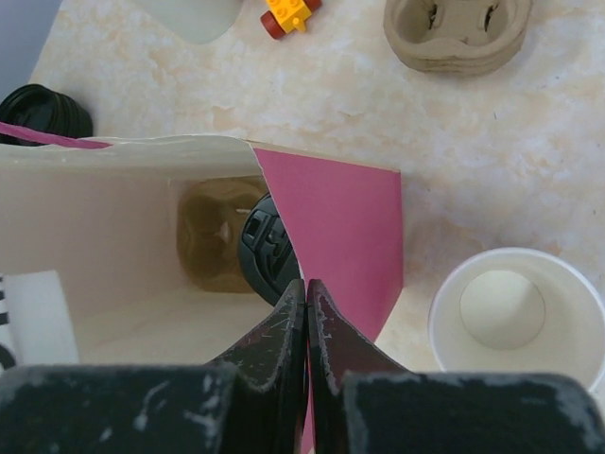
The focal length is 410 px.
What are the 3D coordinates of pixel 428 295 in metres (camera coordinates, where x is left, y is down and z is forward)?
(-0.114, 0.062, 0.365)

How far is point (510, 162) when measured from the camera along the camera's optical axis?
34.5 centimetres

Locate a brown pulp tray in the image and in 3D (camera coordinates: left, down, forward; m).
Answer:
(206, 236), at (0.102, 0.011, 0.441)

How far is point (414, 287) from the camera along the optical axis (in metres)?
0.370

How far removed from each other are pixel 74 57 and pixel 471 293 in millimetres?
575

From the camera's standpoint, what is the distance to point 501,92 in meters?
0.351

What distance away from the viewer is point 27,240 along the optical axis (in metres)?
0.273

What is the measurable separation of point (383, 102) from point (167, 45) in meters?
0.280

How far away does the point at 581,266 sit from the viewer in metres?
0.320

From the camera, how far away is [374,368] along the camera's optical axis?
7.4 centimetres

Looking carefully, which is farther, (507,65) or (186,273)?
(186,273)

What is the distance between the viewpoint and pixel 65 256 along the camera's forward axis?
12.11 inches

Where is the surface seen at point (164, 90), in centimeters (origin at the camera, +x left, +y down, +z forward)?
(16.4, -16.3, 49.4)

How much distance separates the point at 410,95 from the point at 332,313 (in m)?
0.325

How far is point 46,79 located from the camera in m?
0.576

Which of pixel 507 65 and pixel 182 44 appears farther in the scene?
pixel 182 44

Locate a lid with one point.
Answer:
[266, 251]

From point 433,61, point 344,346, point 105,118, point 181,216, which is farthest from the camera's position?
point 105,118

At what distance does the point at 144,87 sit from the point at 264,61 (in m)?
0.165
